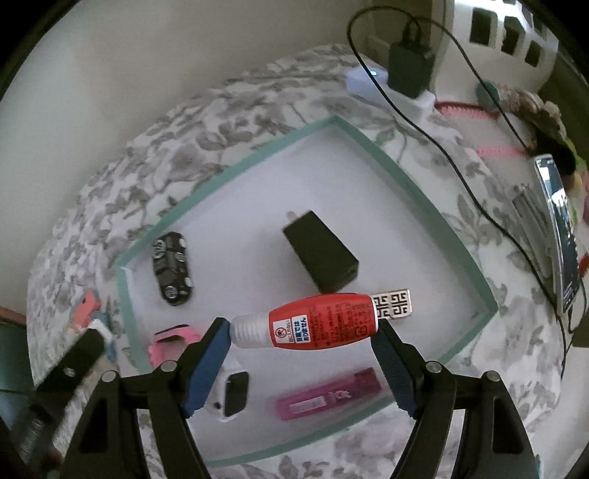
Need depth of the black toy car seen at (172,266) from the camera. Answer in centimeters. 18.4 cm.
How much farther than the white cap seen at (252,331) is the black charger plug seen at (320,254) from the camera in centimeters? 3.6 cm.
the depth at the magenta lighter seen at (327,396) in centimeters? 14.3 cm.
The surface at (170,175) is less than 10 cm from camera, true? No.
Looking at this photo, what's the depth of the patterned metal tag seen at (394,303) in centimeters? 14.8 cm.
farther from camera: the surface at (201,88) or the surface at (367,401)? The surface at (201,88).
